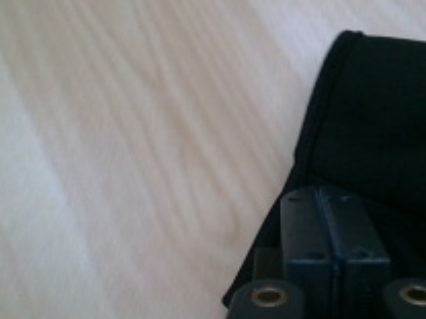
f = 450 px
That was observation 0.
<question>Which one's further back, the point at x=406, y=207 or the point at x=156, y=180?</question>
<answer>point at x=156, y=180</answer>
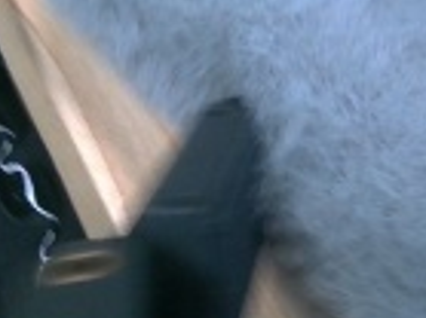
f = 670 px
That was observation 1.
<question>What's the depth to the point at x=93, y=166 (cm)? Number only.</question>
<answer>13.6</answer>
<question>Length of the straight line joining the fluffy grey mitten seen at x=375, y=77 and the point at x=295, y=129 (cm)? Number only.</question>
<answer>1.5</answer>
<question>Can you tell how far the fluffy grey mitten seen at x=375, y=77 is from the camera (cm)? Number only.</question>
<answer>9.8</answer>
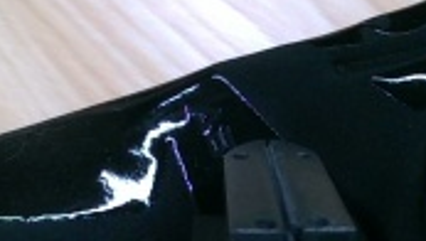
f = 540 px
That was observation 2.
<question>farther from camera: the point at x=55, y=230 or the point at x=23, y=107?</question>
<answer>point at x=23, y=107</answer>
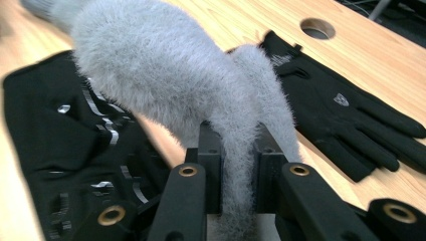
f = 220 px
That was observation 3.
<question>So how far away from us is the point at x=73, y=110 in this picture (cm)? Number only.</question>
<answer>19.6</answer>
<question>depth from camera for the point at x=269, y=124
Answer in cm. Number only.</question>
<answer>10.3</answer>
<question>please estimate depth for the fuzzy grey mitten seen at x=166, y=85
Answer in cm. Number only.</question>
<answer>9.1</answer>
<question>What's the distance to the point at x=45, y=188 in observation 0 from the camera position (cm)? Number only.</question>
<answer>13.2</answer>
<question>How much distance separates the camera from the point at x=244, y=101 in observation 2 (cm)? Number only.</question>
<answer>11.1</answer>
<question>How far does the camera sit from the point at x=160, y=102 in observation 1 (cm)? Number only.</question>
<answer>11.5</answer>
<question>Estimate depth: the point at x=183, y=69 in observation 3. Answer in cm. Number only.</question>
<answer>9.0</answer>
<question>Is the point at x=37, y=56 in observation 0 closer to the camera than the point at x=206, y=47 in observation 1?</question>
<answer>No.</answer>
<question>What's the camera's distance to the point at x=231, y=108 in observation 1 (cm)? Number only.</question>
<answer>9.8</answer>
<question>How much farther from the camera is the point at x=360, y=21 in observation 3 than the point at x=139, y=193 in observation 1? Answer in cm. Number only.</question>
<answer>19.3</answer>
